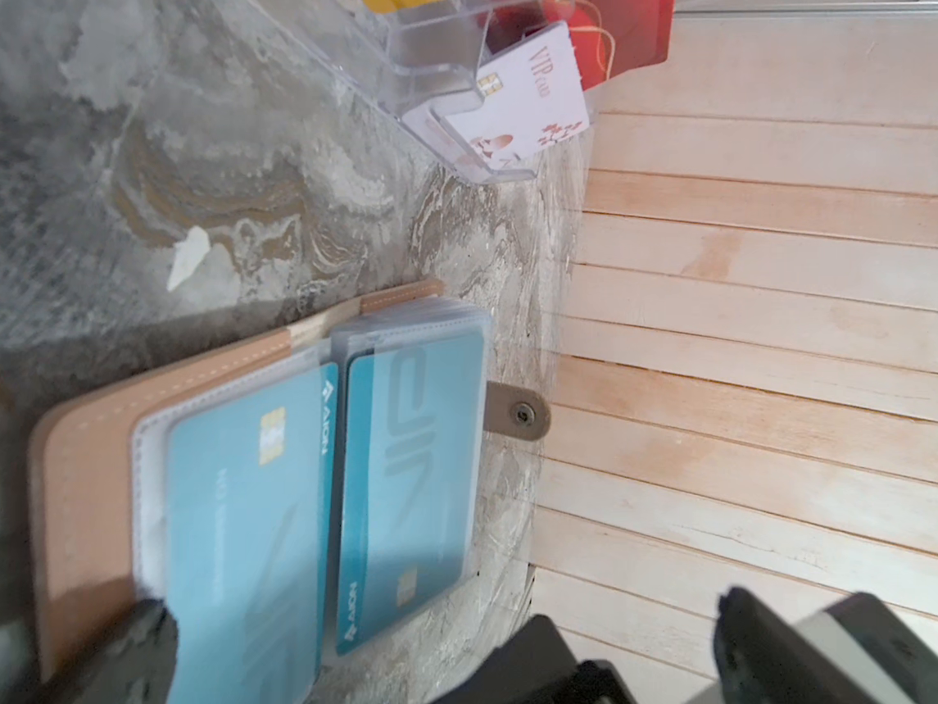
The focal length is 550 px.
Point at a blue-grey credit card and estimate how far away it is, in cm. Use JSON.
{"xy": [415, 388], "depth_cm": 16.5}
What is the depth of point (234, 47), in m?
0.110
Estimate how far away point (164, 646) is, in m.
0.091
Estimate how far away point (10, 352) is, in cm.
7.8
